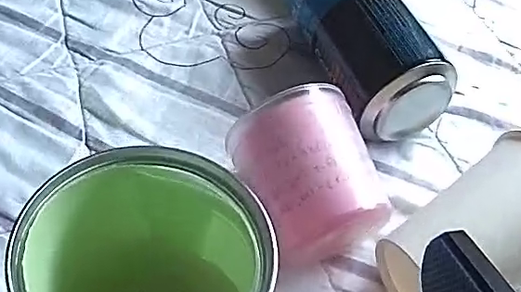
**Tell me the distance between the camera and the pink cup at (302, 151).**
24.8 centimeters

